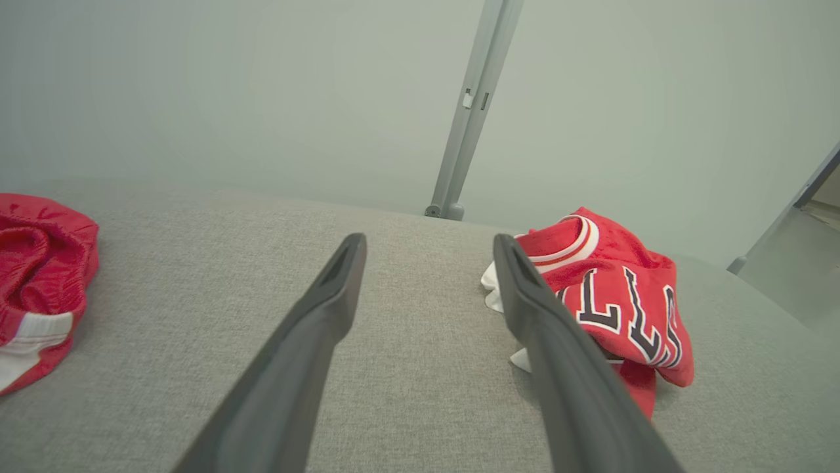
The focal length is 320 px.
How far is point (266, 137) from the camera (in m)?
0.639
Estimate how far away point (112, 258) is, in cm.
25.5
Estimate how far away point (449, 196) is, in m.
0.769
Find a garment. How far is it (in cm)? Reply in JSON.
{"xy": [611, 278], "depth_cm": 22.1}
